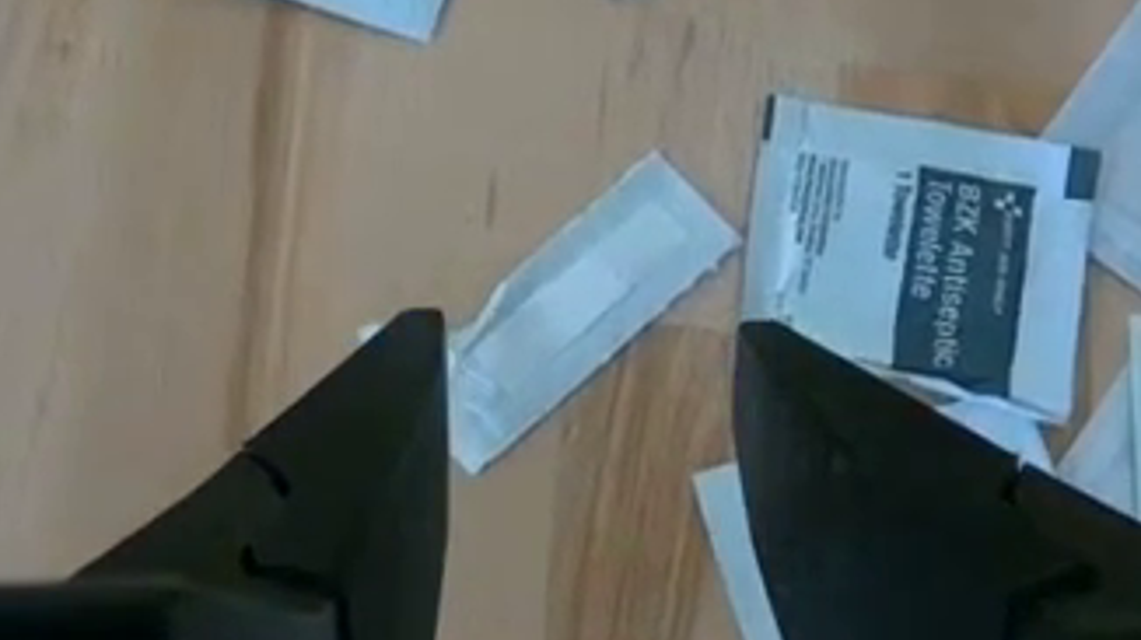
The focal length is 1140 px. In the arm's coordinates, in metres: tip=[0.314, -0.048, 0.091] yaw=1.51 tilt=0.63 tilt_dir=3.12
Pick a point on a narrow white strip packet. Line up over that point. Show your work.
Narrow white strip packet: at (593, 306)
Spot straight below the gripper: (576, 418)
Offset right in the image ≈ 0.003 m
Offset up in the image ≈ 0.018 m
Image right, in the arm's axes = (cos(yaw), sin(yaw)) = (cos(1.51), sin(1.51)) = (0.061, 0.998)
Image up, in the arm's axes = (-sin(yaw), cos(yaw)) = (-0.998, 0.061)
Move = offset right · image right + offset up · image up = 0.003 · (0.061, 0.998) + 0.018 · (-0.998, 0.061) = (-0.018, 0.004) m
New position = tip + move = (0.314, -0.048) + (-0.018, 0.004) = (0.296, -0.044) m
Distance to move = √((-0.018)² + 0.004²) = 0.018 m
Lined up already (within 0.02 m)? 0.018 < 0.02, so yes
